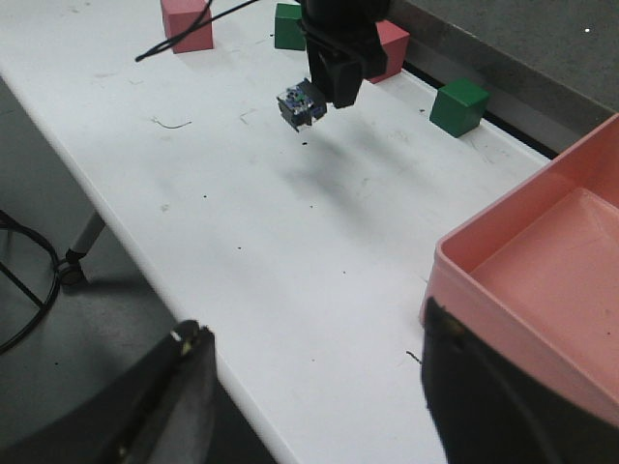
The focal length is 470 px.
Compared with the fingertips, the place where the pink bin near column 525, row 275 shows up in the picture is higher.
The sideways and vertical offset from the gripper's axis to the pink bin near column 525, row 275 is 214 millimeters right and 148 millimeters down.
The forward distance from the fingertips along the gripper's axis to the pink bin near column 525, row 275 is 334 millimeters.
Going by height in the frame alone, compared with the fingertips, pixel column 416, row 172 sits higher.
